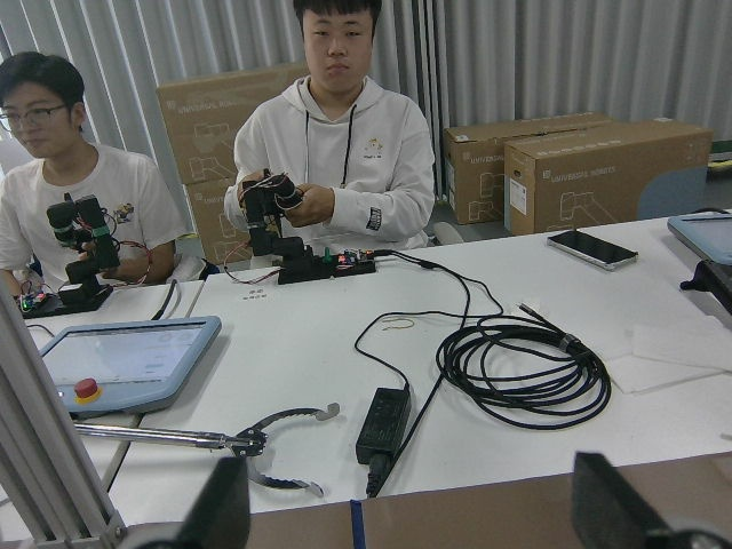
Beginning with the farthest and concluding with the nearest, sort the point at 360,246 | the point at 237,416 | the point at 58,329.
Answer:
the point at 360,246
the point at 58,329
the point at 237,416

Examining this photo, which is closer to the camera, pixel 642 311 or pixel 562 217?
pixel 642 311

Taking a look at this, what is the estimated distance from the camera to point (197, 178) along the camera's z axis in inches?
109.54

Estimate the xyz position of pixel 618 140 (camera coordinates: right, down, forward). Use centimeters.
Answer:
(122.8, -66.1, 261.3)

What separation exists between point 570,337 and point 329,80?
87.2 centimetres

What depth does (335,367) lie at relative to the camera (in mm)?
801

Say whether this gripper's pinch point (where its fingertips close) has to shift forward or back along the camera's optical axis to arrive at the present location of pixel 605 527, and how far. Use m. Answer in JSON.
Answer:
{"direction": "back", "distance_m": 0.035}

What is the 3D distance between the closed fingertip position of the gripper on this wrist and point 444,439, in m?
0.515

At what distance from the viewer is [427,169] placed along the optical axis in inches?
57.71

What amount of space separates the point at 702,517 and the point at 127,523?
571 millimetres

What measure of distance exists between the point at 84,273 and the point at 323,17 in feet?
2.378

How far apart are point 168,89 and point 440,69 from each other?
150.5 centimetres

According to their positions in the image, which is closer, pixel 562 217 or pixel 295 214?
pixel 295 214

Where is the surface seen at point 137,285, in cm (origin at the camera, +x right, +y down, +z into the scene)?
(-49.7, 2.3, 114.8)

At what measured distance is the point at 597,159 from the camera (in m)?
2.529

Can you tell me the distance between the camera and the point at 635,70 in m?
3.188

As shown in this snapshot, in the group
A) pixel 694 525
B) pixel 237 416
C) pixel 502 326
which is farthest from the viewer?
pixel 502 326

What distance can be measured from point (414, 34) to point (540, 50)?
29.61 inches

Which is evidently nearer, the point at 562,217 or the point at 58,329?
the point at 58,329

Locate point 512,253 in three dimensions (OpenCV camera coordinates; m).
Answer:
(0.291, -0.043, 1.071)

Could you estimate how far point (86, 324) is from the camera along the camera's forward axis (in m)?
1.004

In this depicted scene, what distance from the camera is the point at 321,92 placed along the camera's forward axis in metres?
1.367

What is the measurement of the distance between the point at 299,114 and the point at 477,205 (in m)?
1.852

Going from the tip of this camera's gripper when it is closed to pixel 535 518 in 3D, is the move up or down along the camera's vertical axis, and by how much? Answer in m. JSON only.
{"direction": "down", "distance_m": 0.151}

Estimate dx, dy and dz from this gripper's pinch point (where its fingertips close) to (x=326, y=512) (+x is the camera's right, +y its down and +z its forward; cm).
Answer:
(-5.0, 15.9, 32.3)

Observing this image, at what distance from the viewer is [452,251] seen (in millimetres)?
1109

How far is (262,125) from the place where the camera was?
142.7cm
